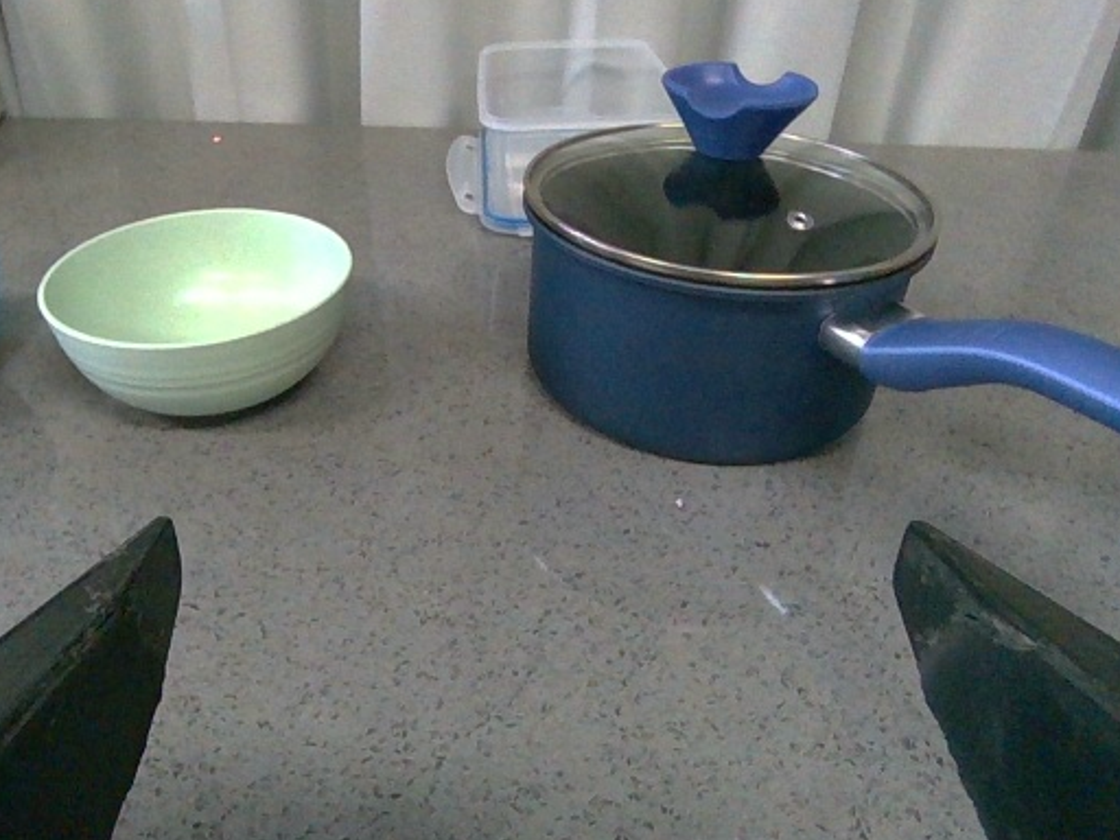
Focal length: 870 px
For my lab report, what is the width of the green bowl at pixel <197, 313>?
Approximately 0.121 metres.
